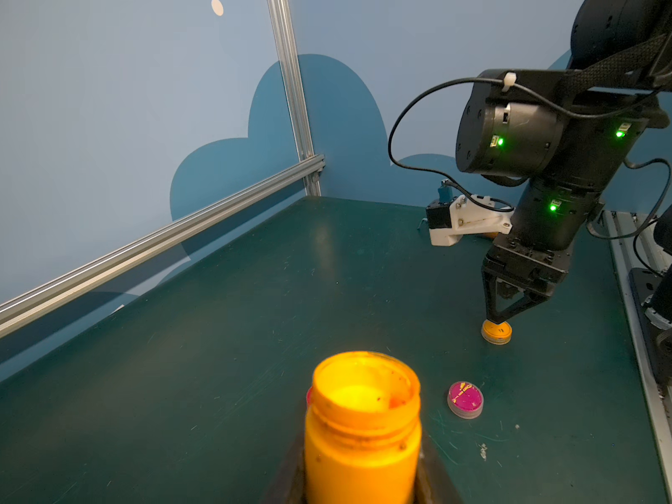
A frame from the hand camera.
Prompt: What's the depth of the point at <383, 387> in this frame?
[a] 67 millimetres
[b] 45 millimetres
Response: a

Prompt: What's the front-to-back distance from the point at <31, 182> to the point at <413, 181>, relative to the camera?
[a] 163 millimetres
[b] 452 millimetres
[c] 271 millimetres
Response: c

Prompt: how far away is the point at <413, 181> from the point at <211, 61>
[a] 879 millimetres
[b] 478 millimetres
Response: b

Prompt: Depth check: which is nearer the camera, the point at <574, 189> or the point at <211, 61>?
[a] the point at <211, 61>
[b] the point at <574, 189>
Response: b

